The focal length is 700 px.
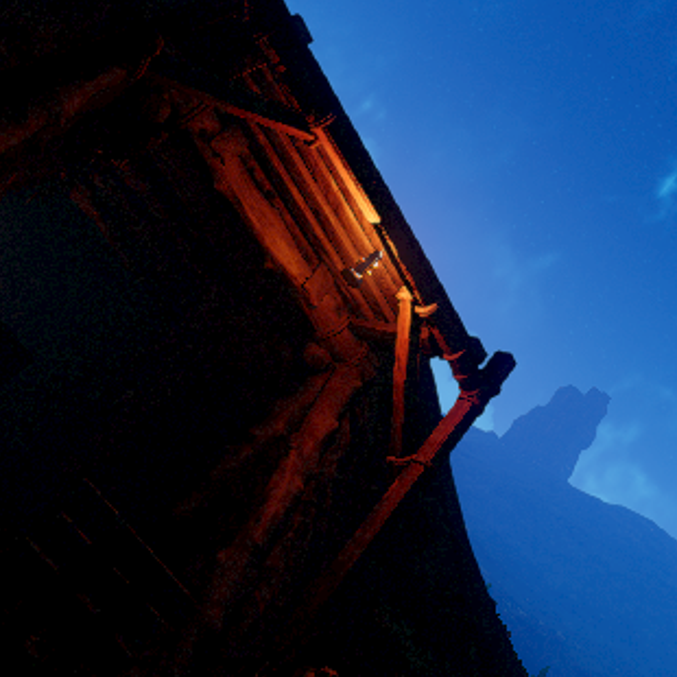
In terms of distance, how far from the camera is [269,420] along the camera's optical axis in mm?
9443

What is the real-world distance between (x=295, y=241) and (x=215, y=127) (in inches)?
72.2

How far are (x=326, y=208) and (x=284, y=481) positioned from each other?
3141 mm

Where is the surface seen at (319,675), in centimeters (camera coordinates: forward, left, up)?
(630, 13, -275)

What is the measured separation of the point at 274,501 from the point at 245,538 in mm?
501

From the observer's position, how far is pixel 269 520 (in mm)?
7912

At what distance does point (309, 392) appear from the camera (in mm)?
9636

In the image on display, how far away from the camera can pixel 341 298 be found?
9671mm

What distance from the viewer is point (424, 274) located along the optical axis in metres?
7.13

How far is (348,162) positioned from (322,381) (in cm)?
394

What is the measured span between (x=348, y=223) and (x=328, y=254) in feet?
3.07

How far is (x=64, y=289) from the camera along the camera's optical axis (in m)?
20.7

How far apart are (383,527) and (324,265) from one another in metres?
3.49

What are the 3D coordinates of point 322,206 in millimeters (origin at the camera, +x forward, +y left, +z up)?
(8108, 185, 1565)

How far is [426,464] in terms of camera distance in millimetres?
7414

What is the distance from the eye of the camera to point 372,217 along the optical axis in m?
6.75

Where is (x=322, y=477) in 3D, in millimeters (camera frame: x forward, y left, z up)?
(8829, 171, -1631)

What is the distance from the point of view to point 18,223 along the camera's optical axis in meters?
19.6
